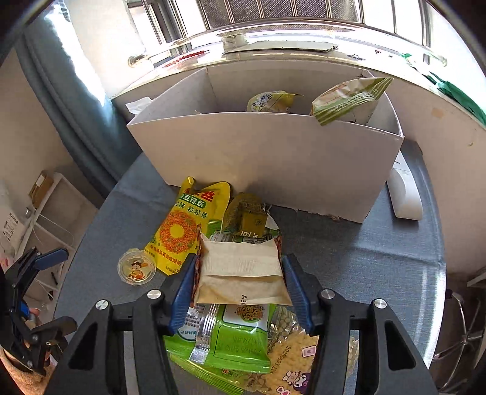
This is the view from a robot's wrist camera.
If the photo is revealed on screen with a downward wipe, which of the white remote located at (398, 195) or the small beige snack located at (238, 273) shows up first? the white remote
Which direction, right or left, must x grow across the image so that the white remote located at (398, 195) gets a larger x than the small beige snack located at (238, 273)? right
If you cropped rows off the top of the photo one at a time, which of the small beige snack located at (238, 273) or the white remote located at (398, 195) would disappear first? the white remote
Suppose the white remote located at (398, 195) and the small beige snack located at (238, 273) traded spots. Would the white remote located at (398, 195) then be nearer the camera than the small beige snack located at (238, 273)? yes
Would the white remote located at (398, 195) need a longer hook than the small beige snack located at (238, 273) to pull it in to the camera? yes
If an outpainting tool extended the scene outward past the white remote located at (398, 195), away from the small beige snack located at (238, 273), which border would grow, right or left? right
